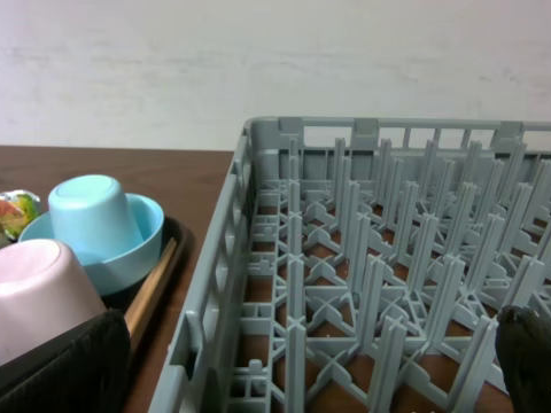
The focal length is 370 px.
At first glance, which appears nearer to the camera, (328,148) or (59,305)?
(59,305)

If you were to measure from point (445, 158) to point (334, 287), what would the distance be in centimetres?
20.7

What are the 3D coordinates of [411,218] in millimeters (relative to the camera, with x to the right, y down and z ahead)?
(129, 11, 342)

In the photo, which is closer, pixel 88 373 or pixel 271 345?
pixel 88 373

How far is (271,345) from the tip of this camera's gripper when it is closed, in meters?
0.190

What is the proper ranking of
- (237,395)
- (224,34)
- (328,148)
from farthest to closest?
(224,34), (328,148), (237,395)

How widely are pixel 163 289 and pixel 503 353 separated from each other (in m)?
0.294

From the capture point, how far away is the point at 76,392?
84 mm

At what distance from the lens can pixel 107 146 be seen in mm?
624

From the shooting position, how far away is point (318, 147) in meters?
0.445

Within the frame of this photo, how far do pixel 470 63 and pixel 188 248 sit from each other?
1.499ft

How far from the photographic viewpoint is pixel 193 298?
0.196 meters

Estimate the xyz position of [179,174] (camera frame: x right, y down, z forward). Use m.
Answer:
(-0.135, -0.045, 0.542)

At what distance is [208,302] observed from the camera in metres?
0.211

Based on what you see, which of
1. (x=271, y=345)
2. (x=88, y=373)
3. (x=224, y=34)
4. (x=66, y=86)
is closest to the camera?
(x=88, y=373)

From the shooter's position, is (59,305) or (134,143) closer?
(59,305)

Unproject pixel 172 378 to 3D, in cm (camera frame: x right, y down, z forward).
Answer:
(-4.2, 7.2, 15.9)

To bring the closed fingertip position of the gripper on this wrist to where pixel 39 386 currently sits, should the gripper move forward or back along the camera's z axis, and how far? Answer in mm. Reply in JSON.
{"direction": "back", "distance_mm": 24}

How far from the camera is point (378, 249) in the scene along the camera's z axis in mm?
375

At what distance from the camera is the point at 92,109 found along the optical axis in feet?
1.947

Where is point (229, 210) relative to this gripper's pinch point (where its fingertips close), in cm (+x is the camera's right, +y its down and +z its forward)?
(-4.1, -3.2, 18.3)

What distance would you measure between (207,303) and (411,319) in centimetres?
17.3

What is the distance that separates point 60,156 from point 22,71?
13.0 cm

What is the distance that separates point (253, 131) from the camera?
17.16 inches

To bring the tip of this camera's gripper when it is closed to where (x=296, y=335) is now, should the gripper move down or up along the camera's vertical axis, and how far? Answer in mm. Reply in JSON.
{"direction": "down", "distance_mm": 32}

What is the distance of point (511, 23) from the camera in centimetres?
47.7

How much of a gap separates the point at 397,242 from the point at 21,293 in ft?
0.970
